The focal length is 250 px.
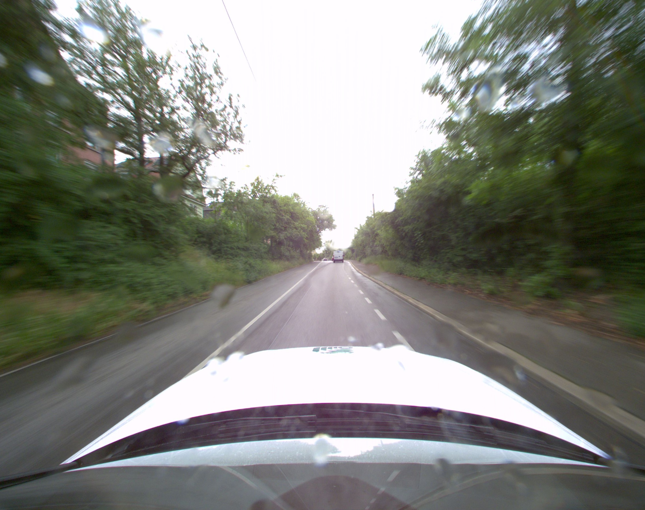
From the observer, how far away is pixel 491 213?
798 cm

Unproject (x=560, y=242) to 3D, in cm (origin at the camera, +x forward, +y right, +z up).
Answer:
(530, 530, 27)

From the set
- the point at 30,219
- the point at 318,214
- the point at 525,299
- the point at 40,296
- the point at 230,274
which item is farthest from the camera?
the point at 318,214

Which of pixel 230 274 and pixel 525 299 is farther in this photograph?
pixel 230 274

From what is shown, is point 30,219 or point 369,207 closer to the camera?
point 30,219

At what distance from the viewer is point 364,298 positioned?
8.49 m

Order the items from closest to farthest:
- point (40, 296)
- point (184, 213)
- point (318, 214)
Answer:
point (40, 296) < point (184, 213) < point (318, 214)

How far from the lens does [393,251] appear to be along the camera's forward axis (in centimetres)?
1945

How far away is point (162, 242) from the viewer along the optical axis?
10918mm

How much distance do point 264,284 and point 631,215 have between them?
14.3 meters

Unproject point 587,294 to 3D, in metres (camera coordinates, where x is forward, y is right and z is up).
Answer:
(4.69, 5.22, -0.78)

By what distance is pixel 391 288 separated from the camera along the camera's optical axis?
32.5 ft

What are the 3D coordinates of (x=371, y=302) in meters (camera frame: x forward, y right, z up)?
(7.78, 1.57, -1.50)

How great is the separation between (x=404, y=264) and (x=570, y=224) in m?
9.95

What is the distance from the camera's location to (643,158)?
11.5 ft

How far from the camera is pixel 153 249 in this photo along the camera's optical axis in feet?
33.9

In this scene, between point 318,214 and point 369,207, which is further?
point 318,214

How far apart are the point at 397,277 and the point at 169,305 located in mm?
10500

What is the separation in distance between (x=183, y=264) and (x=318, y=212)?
5344 centimetres

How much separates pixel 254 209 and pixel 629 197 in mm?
21113

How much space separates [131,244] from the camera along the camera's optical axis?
9.26 meters

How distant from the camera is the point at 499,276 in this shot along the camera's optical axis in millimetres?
7684

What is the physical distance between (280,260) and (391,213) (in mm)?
22040
